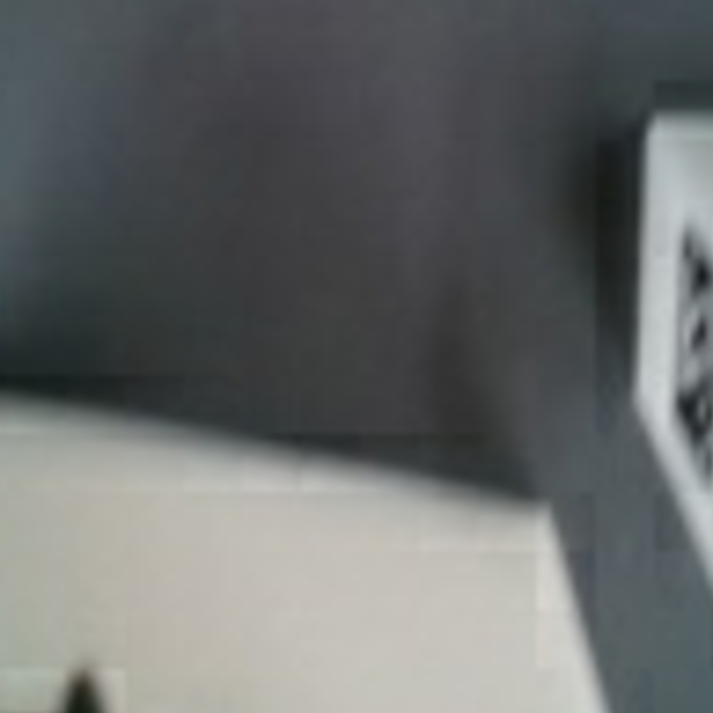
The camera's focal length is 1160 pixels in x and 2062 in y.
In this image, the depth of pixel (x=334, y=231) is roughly 21.6 centimeters.
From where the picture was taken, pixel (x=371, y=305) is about 21.9 centimeters away.
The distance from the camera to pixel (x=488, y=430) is 22.4 centimeters.
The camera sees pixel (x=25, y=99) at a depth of 21.0 centimeters.
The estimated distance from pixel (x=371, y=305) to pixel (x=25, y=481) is 6.5 centimeters.
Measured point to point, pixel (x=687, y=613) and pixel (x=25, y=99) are 13.9 centimeters apart.
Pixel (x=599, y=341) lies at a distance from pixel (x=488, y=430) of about 2.3 centimeters.
